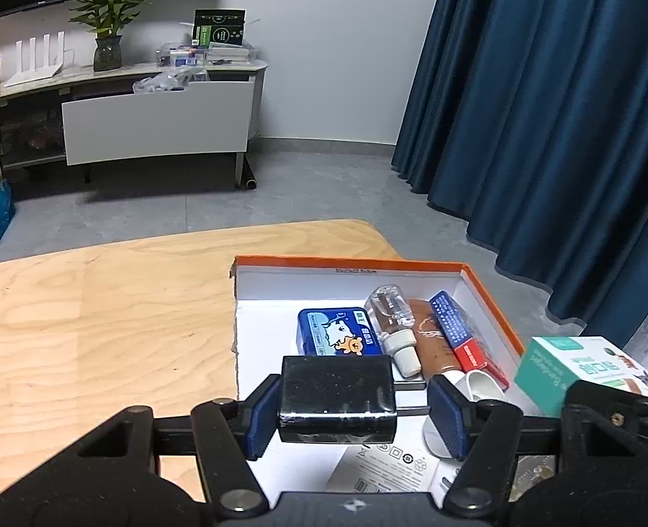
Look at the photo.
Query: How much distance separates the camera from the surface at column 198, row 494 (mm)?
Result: 203 millimeters.
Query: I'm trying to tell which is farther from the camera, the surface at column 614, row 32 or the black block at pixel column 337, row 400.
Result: The surface at column 614, row 32.
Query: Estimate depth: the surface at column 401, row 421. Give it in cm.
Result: 27.1 centimeters.
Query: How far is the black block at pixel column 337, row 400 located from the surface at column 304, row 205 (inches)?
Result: 49.5 inches.
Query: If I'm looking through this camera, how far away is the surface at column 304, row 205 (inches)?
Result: 53.6 inches.
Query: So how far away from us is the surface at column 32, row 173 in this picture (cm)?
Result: 126.4 centimeters.
